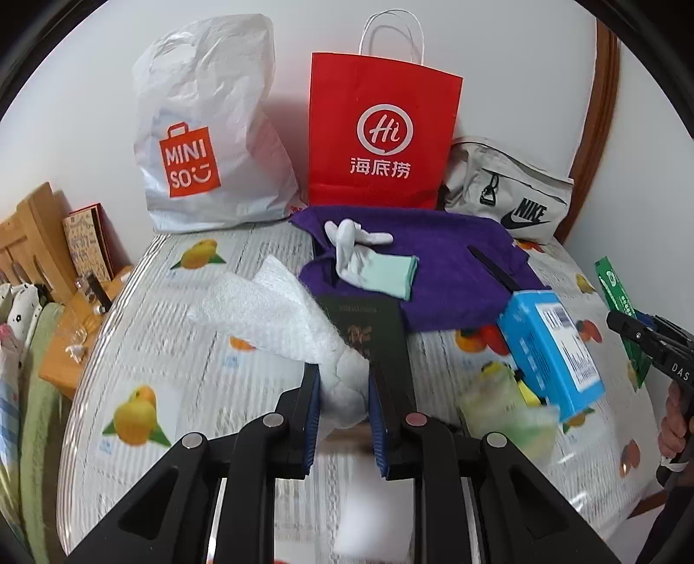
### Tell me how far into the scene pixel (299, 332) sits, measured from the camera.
It's roughly 4.4 inches from the lens.

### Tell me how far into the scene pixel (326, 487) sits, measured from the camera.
It's roughly 6.7 inches from the lens.

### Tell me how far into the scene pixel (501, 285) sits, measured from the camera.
It's roughly 13.5 inches from the lens.

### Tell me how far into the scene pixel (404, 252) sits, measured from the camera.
It's roughly 14.8 inches from the lens.

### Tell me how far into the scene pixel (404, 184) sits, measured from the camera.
It's roughly 15.8 inches from the lens.

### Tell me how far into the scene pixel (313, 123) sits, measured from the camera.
It's roughly 12.9 inches from the lens.

